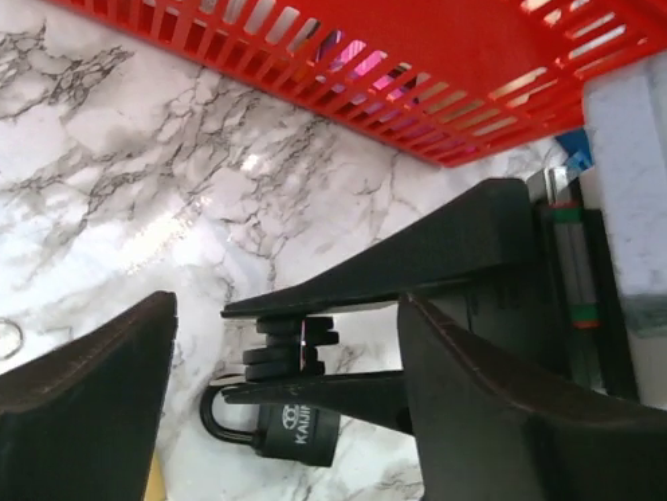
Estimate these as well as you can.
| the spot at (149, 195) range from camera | 13.4 inches |
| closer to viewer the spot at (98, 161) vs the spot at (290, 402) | the spot at (290, 402) |
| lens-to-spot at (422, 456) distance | 4.8 inches |
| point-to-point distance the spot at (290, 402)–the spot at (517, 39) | 8.8 inches |
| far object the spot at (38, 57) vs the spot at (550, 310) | the spot at (38, 57) |
